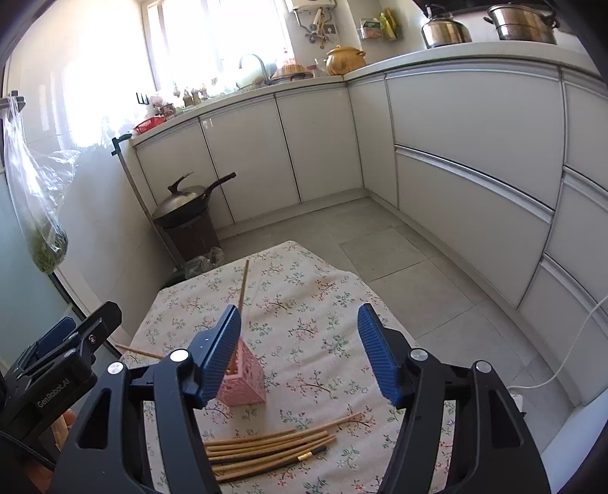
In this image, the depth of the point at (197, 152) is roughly 105.4 centimeters.
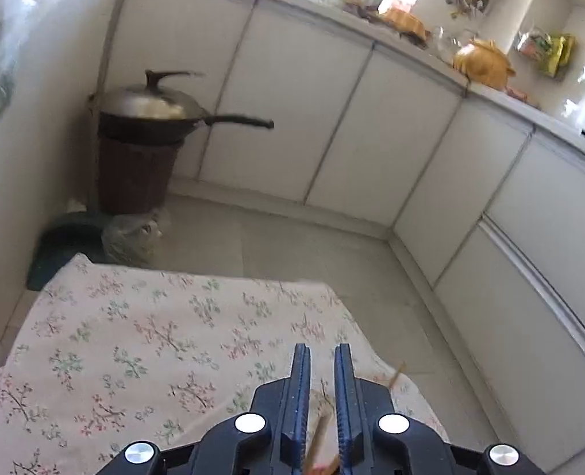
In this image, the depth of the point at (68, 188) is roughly 89.4 centimeters.
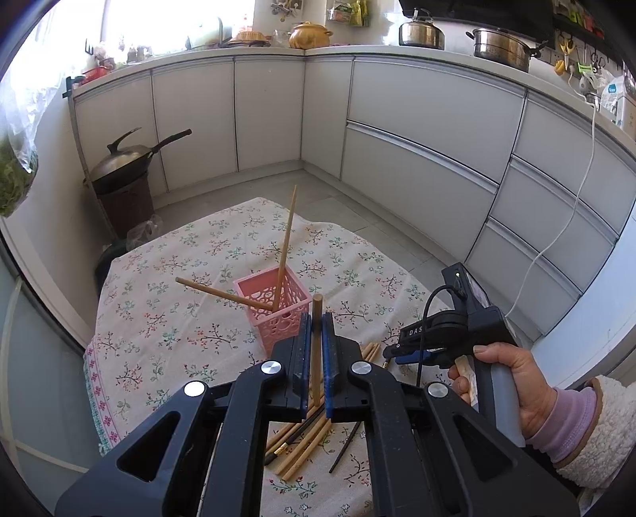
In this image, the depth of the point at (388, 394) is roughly 6.4 centimeters.
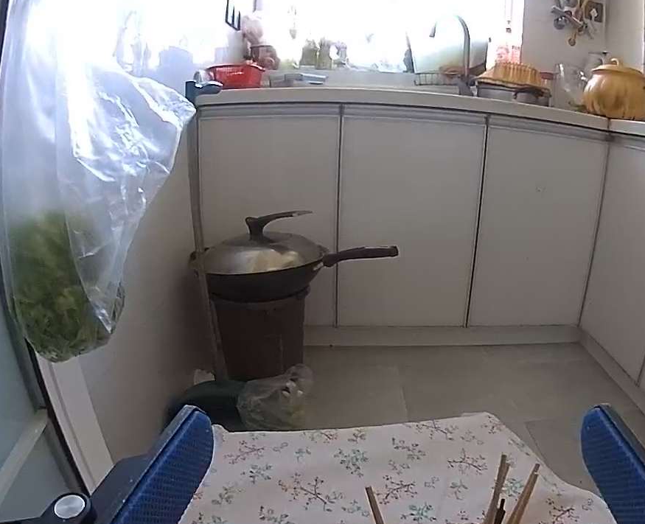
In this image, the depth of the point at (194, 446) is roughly 10.6 centimeters.
